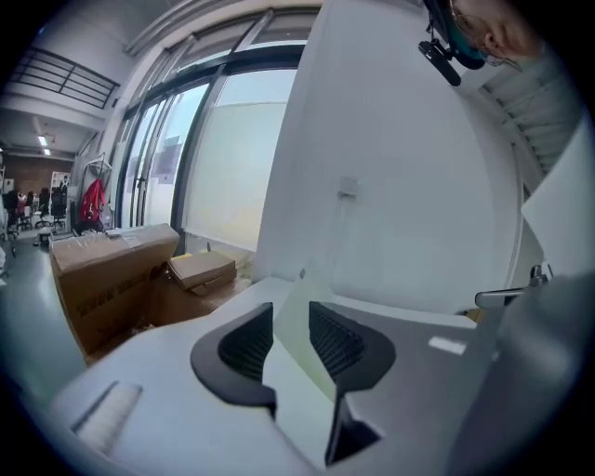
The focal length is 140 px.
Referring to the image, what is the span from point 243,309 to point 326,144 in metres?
0.764

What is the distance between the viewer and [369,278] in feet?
2.032

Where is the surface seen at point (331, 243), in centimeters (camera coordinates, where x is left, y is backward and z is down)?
(-17.2, -63.4, 4.0)

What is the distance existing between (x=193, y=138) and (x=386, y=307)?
1.847 metres

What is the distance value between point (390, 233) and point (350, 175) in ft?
1.115

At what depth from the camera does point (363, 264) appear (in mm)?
619

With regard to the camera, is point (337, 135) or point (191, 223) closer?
point (337, 135)

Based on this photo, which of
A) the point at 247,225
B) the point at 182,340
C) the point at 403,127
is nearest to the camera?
the point at 182,340

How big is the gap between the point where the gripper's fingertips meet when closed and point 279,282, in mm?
555

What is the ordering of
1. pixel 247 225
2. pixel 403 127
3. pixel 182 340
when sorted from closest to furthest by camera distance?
1. pixel 182 340
2. pixel 403 127
3. pixel 247 225

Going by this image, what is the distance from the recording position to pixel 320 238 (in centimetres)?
63.9

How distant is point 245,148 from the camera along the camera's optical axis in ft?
3.151

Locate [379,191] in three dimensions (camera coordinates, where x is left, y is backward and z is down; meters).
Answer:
(-0.401, -0.581, -0.205)

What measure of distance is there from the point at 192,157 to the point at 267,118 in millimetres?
750

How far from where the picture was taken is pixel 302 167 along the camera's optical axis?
0.618 meters

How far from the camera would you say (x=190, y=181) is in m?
1.056

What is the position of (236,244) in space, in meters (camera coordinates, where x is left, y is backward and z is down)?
(0.453, -1.044, 0.083)

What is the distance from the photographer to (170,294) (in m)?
0.408

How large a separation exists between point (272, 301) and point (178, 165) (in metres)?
1.457

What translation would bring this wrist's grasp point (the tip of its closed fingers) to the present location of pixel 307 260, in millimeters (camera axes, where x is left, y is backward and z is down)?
(-53, -546, 73)

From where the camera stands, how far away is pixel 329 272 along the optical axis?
647mm

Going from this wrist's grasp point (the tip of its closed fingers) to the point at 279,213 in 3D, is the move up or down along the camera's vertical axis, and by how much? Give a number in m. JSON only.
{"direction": "up", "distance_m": 0.151}

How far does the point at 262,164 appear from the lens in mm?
948

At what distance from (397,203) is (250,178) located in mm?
951

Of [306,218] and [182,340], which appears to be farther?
[306,218]

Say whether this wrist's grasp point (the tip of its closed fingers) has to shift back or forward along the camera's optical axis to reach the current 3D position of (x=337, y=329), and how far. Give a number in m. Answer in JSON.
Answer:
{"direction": "back", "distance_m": 0.046}

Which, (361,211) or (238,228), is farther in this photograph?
(238,228)
